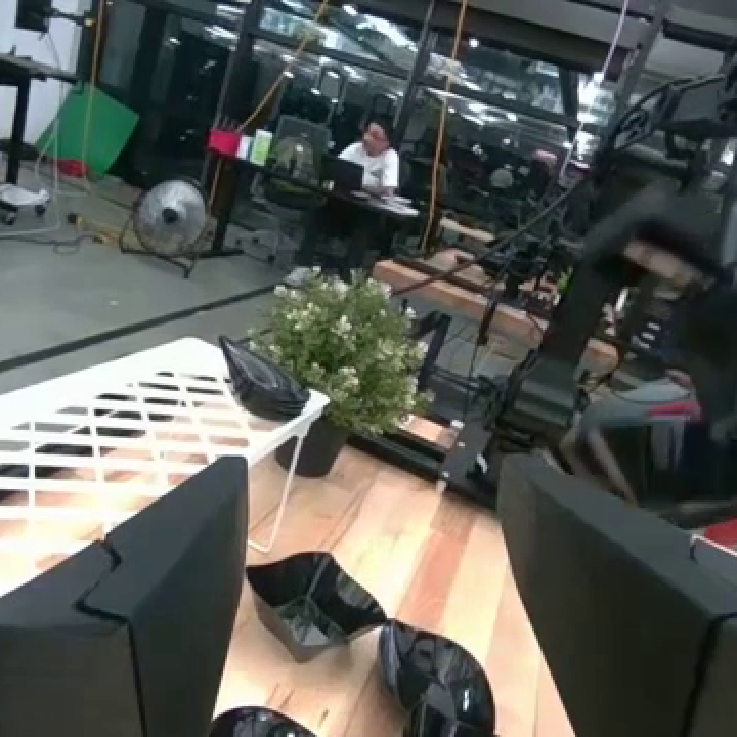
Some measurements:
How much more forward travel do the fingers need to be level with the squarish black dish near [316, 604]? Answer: 0.312m
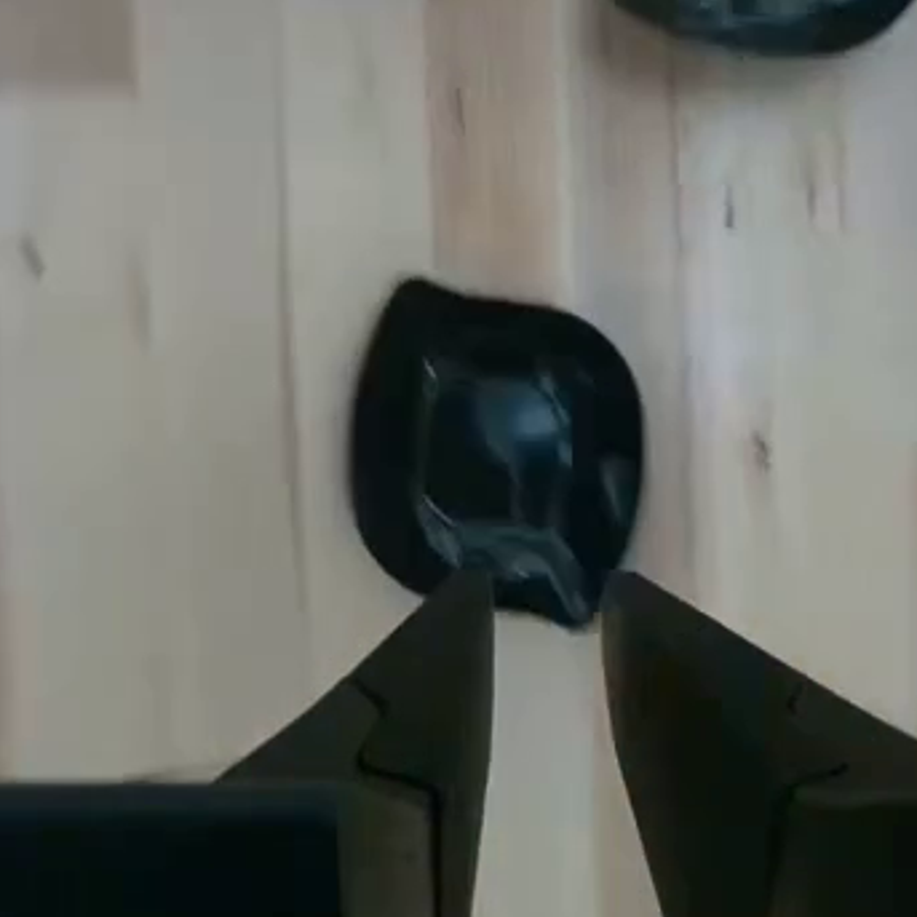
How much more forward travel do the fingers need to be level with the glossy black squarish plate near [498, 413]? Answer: 0.148m
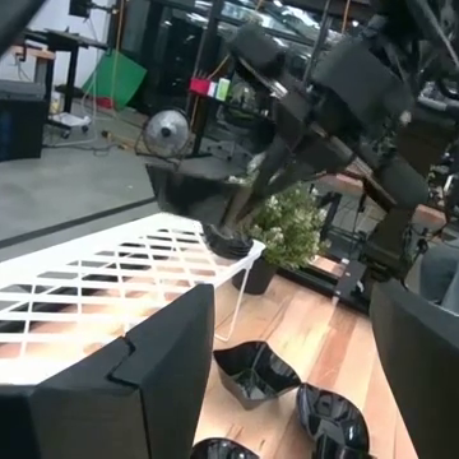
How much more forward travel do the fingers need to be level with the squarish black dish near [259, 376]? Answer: 0.311m
